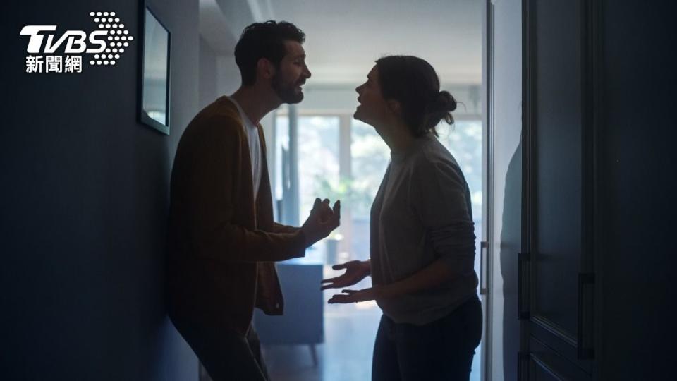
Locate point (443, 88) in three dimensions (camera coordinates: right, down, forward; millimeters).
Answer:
(1455, -1416, 8508)

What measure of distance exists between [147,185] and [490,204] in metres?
1.47

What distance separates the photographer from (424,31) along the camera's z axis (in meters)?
6.21

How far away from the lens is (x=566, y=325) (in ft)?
5.10

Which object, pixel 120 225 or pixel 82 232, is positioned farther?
pixel 120 225

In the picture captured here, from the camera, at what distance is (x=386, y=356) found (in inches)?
67.4

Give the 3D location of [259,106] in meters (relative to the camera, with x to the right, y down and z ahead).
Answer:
(-0.24, -0.26, 1.90)

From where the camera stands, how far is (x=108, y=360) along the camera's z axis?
1.35 metres

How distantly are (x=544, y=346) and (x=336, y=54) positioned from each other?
235 inches

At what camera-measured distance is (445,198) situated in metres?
1.55

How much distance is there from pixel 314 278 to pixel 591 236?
10.9 ft

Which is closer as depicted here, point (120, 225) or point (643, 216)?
point (643, 216)

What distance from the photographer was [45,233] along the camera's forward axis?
42.3 inches

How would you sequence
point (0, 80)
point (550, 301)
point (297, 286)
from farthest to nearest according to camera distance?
point (297, 286)
point (550, 301)
point (0, 80)

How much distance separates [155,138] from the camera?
1775mm

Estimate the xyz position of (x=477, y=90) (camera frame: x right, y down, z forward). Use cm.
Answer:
(199, -142, 874)

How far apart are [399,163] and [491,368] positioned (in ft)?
4.01

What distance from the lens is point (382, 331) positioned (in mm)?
1741

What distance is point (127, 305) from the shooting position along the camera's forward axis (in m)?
1.48

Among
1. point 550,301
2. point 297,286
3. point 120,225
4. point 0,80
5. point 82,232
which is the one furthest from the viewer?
point 297,286

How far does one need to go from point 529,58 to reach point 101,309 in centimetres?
140

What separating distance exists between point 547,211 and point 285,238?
2.40 feet

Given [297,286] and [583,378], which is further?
[297,286]
